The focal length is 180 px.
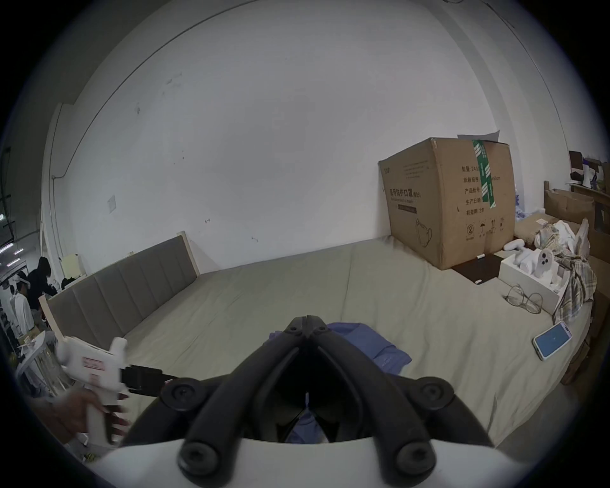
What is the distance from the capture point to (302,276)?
83.3cm

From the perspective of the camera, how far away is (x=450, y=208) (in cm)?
49.6

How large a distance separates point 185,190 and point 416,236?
5.037 ft

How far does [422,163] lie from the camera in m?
0.549

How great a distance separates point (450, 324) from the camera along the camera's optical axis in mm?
320

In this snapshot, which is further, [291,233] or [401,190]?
[291,233]

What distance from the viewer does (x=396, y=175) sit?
829mm

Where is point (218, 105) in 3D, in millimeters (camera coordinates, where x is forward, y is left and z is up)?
(954, 625, 1005)

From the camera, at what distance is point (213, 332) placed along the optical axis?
1.732 ft

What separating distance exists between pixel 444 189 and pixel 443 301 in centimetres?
37.2

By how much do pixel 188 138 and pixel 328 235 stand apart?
4.212 feet

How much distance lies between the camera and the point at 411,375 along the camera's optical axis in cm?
24.9

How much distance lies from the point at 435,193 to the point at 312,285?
0.596 metres

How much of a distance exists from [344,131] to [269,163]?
521 mm

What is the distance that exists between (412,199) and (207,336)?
0.997 meters

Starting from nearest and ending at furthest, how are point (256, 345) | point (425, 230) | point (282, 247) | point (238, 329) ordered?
1. point (256, 345)
2. point (238, 329)
3. point (425, 230)
4. point (282, 247)

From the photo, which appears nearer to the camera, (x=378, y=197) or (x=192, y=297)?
(x=192, y=297)

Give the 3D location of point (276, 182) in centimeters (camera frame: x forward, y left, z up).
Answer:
(109.6, 17.9, 39.3)

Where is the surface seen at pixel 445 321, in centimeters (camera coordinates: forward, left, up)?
(33.5, -35.6, -19.6)

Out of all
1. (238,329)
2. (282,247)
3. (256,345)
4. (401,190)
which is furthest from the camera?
(282,247)

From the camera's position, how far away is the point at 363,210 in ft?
3.639

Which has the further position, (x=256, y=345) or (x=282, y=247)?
(x=282, y=247)

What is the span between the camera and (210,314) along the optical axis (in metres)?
0.660
